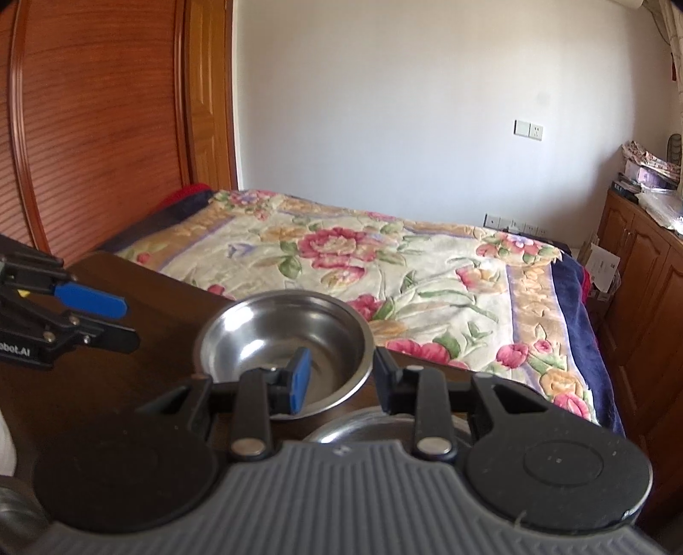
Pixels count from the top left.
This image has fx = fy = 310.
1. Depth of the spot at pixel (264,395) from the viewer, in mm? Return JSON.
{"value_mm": 81}
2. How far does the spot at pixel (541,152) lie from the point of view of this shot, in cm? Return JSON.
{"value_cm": 138.8}
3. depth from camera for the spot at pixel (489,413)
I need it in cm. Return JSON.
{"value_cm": 6.5}
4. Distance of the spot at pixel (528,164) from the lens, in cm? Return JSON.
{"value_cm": 145.7}
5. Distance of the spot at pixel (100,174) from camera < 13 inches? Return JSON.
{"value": false}
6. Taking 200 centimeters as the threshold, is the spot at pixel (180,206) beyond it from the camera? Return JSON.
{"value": false}
